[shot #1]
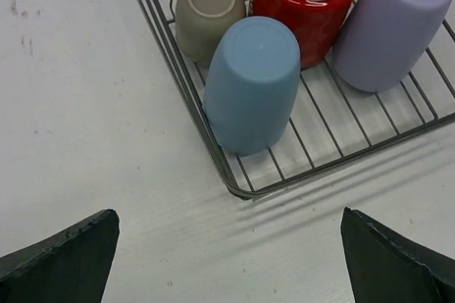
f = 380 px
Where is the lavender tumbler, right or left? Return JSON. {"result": "right"}
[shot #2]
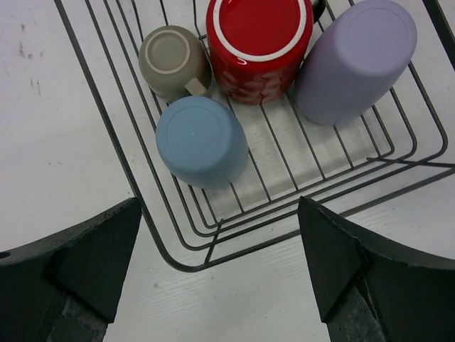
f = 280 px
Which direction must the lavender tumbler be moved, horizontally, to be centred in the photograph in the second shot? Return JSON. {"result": "left"}
